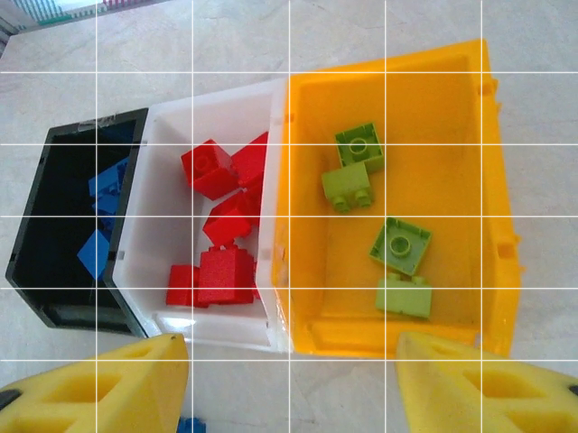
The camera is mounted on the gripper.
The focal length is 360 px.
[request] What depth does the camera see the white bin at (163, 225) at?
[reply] 0.278 meters.
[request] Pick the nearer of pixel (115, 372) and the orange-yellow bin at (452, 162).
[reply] Pixel (115, 372).
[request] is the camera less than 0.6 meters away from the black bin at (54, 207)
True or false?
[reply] True.
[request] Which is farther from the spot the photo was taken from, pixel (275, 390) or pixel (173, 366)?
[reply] Pixel (275, 390).
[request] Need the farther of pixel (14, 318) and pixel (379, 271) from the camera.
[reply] Pixel (14, 318).
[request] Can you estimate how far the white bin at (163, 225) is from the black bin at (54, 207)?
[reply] 0.124 meters.
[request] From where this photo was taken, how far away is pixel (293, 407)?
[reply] 0.250 meters.
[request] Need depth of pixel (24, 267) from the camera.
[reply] 0.296 meters.
